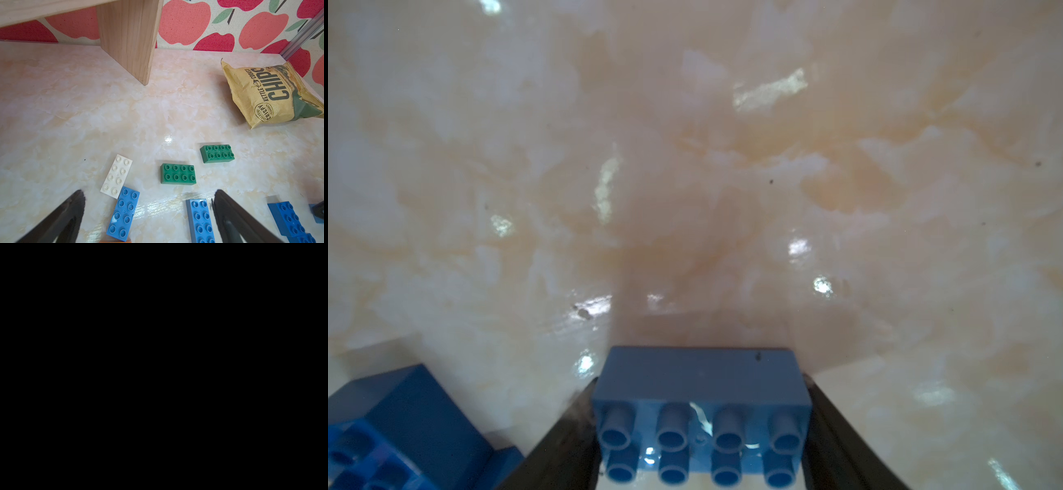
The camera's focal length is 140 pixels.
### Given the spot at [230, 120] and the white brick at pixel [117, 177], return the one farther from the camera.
spot at [230, 120]

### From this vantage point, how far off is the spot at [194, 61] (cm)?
49.2

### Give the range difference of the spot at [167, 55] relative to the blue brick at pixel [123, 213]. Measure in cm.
26.7

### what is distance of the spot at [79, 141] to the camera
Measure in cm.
26.5

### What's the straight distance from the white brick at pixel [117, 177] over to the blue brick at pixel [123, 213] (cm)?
5.3

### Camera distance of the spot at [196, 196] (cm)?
27.0

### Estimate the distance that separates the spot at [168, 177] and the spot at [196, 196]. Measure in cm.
6.6

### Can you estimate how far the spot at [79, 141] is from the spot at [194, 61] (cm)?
43.4

